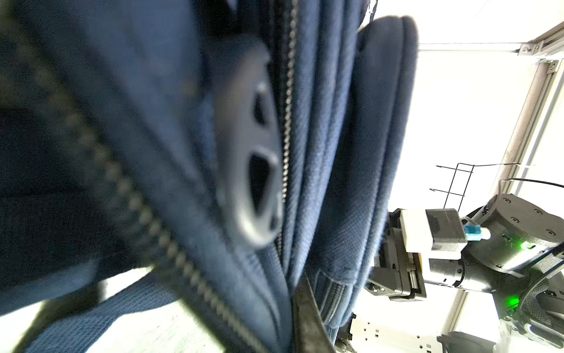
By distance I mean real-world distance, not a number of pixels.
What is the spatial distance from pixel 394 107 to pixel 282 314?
0.074 metres

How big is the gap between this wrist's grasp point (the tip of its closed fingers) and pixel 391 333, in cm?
55.4

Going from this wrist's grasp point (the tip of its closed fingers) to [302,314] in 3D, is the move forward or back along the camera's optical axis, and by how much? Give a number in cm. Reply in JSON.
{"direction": "back", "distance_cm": 2.8}

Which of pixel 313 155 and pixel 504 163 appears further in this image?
pixel 504 163

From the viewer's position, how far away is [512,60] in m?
0.562

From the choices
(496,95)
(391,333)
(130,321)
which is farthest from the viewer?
(496,95)

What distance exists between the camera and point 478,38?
539mm

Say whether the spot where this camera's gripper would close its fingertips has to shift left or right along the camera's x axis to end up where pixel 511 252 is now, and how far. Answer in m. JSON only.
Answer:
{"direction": "right", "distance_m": 0.245}

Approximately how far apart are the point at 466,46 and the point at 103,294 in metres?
0.901

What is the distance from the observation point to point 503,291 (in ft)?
0.807

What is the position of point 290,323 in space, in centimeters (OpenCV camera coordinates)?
(0.3, 4.8, 6.5)

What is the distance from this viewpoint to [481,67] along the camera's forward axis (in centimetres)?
59.4

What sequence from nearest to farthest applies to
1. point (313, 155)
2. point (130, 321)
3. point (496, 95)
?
point (313, 155) → point (130, 321) → point (496, 95)

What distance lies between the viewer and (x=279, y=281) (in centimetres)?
6.7

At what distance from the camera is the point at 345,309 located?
3.35 inches

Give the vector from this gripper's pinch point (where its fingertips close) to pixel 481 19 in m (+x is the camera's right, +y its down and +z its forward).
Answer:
(0.474, -0.381, 0.370)

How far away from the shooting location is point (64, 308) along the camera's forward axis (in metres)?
0.078

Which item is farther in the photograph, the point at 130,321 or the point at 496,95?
the point at 496,95

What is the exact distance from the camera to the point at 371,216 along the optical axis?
2.78 inches

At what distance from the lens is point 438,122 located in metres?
0.658

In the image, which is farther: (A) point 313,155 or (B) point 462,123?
(B) point 462,123

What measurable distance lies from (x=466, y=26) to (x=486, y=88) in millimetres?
211

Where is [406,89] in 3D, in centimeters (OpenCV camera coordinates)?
(3.9, -2.3, 6.2)

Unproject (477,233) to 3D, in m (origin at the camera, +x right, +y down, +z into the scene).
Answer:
(0.217, 0.067, 0.218)

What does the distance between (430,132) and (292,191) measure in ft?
2.614

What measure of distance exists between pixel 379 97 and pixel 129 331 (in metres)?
0.155

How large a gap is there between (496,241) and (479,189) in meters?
0.581
